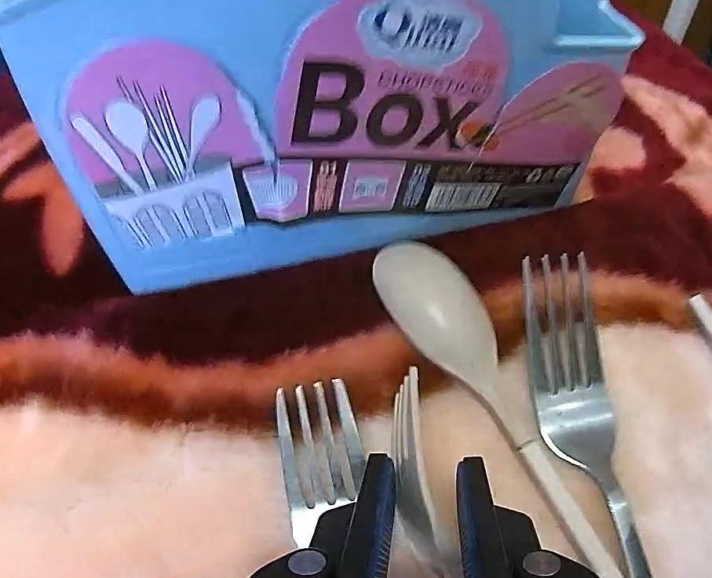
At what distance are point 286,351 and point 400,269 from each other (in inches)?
1.75

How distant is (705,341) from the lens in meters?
0.14

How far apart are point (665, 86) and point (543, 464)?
26.0 cm

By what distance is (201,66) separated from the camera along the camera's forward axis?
0.10 m

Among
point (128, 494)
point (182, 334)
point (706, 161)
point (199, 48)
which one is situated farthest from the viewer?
point (706, 161)

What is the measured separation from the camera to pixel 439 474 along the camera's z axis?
12.2 centimetres

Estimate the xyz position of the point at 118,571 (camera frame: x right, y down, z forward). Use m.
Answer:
(-0.071, 0.076, 0.109)

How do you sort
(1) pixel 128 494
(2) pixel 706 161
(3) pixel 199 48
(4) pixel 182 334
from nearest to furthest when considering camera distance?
(3) pixel 199 48 < (1) pixel 128 494 < (4) pixel 182 334 < (2) pixel 706 161

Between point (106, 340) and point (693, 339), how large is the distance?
0.21m

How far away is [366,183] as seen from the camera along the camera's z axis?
14.7 cm

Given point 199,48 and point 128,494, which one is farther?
point 128,494

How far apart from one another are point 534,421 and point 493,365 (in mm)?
20

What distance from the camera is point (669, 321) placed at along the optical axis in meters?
0.15

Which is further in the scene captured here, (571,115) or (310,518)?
(571,115)

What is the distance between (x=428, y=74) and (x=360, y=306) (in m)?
0.07

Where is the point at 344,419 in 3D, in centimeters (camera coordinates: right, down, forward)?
(-0.4, 3.5, 12.9)

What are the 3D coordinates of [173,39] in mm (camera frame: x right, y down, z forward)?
(-44, -58, 97)

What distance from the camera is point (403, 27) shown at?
0.11 meters

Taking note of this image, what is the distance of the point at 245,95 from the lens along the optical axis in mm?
114

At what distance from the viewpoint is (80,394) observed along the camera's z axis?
5.57 inches

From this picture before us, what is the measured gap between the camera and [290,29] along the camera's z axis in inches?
4.01

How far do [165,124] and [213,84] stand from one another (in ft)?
0.06
